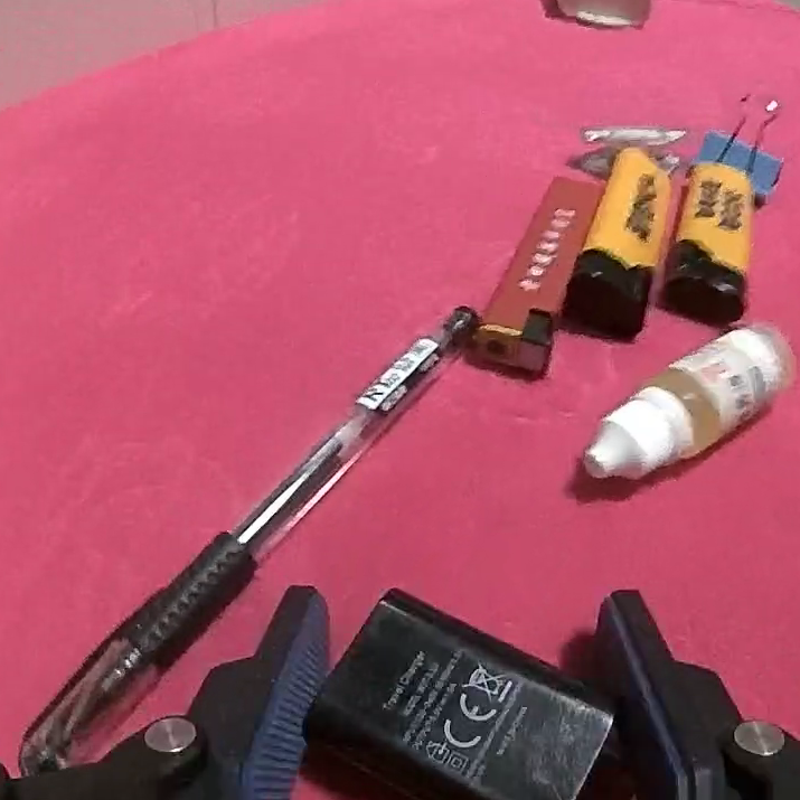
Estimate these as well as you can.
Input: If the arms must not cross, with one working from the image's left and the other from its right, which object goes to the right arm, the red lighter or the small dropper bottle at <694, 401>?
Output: the small dropper bottle
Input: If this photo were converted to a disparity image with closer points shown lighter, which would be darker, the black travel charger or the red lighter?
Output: the red lighter
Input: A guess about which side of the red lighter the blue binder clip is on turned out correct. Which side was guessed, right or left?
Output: right
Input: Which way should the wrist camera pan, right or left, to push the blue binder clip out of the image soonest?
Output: left
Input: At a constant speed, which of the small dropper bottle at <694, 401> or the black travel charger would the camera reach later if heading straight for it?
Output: the small dropper bottle
